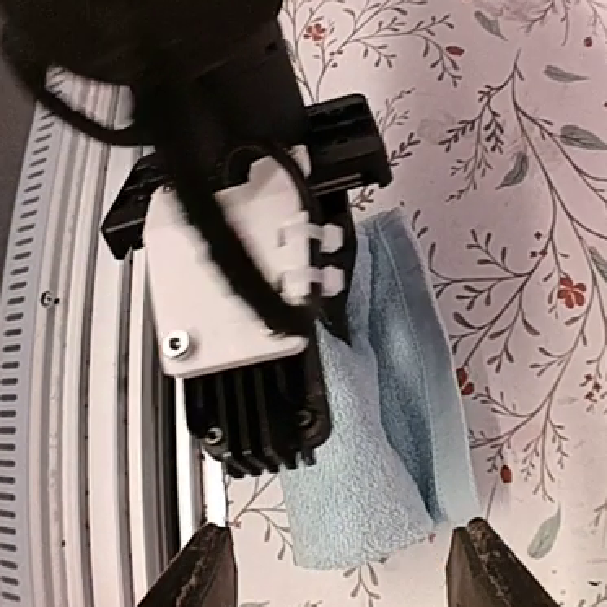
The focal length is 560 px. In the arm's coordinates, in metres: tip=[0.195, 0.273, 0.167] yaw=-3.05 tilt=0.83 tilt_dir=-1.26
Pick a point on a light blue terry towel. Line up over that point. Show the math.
Light blue terry towel: at (391, 477)
Where the gripper would land: (414, 503)
Error right in the picture ≈ -0.008 m
Error up in the picture ≈ 0.011 m
Picture right, in the arm's axes = (cos(yaw), sin(yaw)) = (cos(-3.05), sin(-3.05)) = (-0.996, -0.091)
Picture up, in the arm's axes = (-sin(yaw), cos(yaw)) = (0.091, -0.996)
Move = error right × picture right + error up × picture up = -0.008 × (-0.996, -0.091) + 0.011 × (0.091, -0.996) = (0.009, -0.010) m
New position = tip + move = (0.195, 0.273) + (0.009, -0.010) = (0.204, 0.263) m
Distance to move = √(0.009² + (-0.010)²) = 0.013 m
Lined up already (within 0.02 m)? 0.013 < 0.02, so yes
